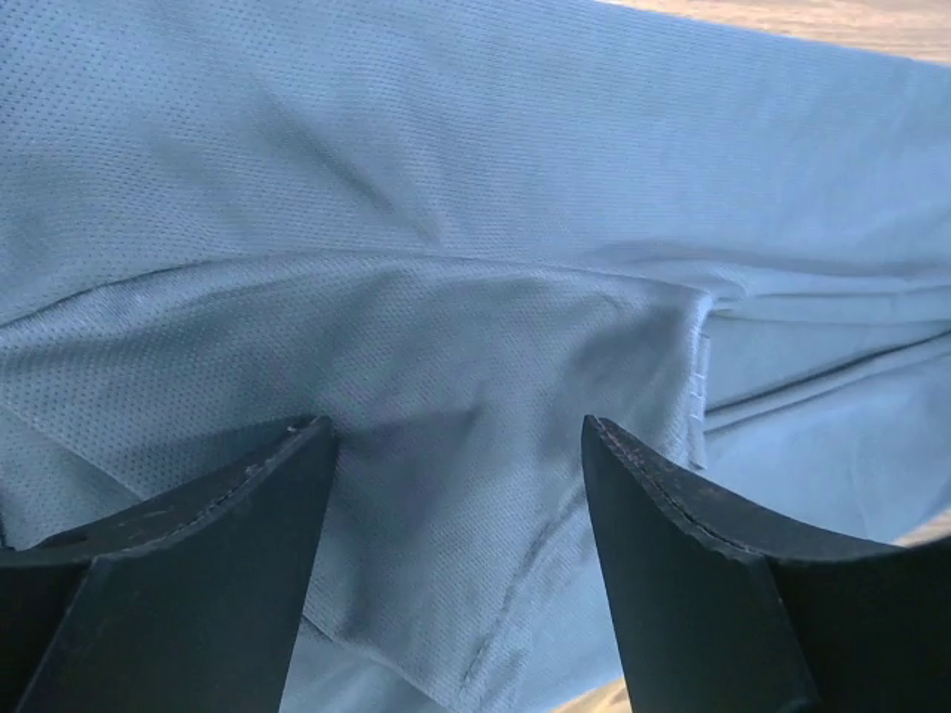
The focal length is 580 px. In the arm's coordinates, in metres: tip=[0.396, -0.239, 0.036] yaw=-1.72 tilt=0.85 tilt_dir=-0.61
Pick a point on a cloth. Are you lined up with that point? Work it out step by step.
Cloth: pixel (453, 229)
Spot straight below the gripper: (431, 414)
Gap right in the image ≈ 0.007 m
Gap up in the image ≈ 0.052 m
Image right, in the arm's axes = (cos(yaw), sin(yaw)) = (cos(-1.72), sin(-1.72)) = (-0.149, -0.989)
Image up, in the arm's axes = (-sin(yaw), cos(yaw)) = (0.989, -0.149)
Move = gap right × image right + gap up × image up = 0.007 × (-0.149, -0.989) + 0.052 × (0.989, -0.149) = (0.050, -0.015) m
Target = tip + move = (0.396, -0.239) + (0.050, -0.015) = (0.446, -0.254) m
Distance to move = √(0.050² + (-0.015)²) = 0.052 m
Lined up (within 0.02 m)? 0.052 ≥ 0.02, so no
